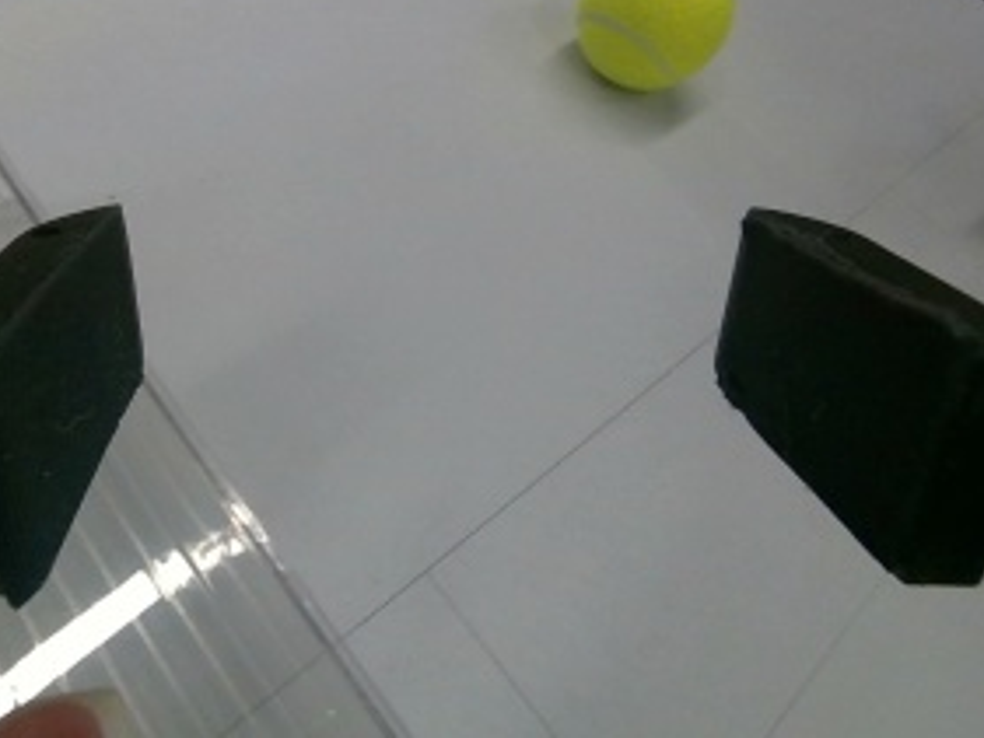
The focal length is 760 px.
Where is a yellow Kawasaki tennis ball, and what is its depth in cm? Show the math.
Location: (656, 1)
Opposite edges: (579, 12), (733, 12)
Apparent size = 733 - 579 = 154 px
True size ≈ 6.4 cm
Depth = focal length · true size / apparent size = 760 · 6.4 / 154 = 31.6 cm
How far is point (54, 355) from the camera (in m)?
0.081
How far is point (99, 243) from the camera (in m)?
0.092
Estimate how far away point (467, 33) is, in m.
0.361
